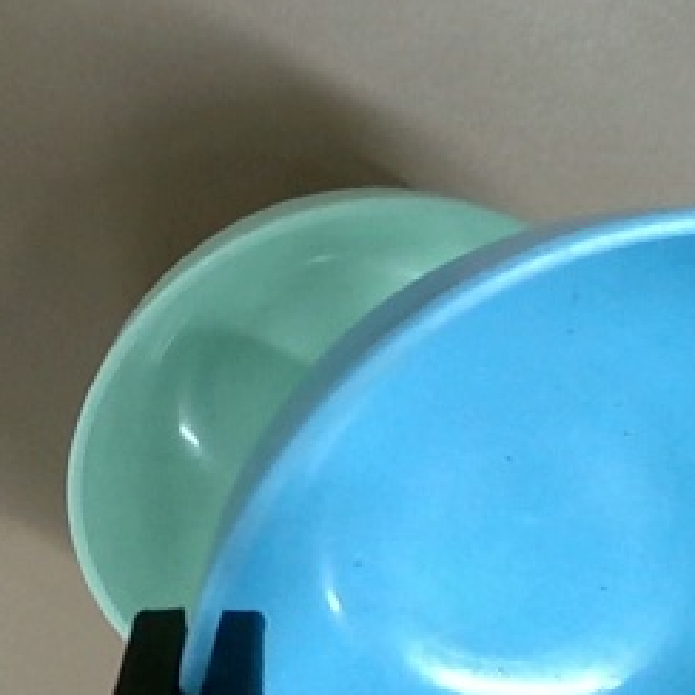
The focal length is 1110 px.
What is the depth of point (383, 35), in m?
0.266
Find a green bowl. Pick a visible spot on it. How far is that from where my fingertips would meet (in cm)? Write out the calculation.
Where the fingertips would meet: at (198, 674), depth ≈ 16.4 cm
Green bowl: at (237, 323), depth ≈ 26.9 cm
Forward = object depth − fingertip depth = 26.9 − 16.4 = 10.5 cm
Right of the fingertips ≈ 0.3 cm
Down from the fingertips ≈ -4.6 cm
Distance = √(forward² + right² + down²) = √(10.5² + 0.3² + (-4.6)²) = 11.5 cm
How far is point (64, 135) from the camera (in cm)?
26.3
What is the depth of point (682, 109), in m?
0.284
